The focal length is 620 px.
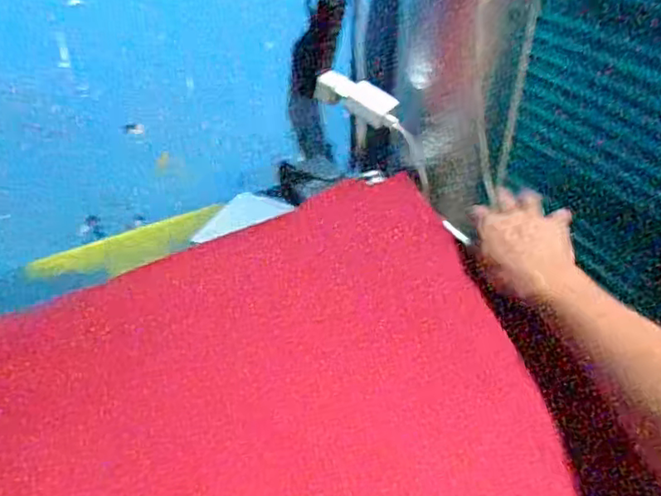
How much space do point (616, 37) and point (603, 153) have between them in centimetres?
15.8

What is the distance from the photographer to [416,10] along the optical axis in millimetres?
811

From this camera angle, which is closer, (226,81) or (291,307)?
(291,307)

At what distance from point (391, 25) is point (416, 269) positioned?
37.9 cm

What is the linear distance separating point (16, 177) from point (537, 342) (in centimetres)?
62.0

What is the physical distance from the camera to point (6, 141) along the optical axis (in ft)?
2.359

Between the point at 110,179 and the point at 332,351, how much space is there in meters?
0.389

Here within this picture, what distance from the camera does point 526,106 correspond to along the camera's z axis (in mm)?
976

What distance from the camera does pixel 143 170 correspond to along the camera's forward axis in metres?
0.814

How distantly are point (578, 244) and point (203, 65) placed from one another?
2.052 feet

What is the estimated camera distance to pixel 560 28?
2.938ft

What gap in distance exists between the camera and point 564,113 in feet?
3.041

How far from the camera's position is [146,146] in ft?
2.623

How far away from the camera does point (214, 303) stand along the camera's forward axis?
2.161 feet

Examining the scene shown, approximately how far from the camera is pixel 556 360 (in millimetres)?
513

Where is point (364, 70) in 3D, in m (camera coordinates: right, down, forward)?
(0.049, -0.256, 0.891)

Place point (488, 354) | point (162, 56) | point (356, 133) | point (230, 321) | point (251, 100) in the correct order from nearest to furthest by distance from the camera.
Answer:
1. point (488, 354)
2. point (230, 321)
3. point (162, 56)
4. point (251, 100)
5. point (356, 133)

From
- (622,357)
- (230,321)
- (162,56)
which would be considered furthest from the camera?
(162,56)

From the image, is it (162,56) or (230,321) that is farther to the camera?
(162,56)

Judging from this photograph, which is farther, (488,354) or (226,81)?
(226,81)

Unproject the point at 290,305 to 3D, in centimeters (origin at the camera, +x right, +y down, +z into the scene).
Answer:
(-4.3, 6.2, 66.4)

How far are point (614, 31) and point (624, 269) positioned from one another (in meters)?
0.337

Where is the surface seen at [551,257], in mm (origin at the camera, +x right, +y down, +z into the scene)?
(198, 9, 559)
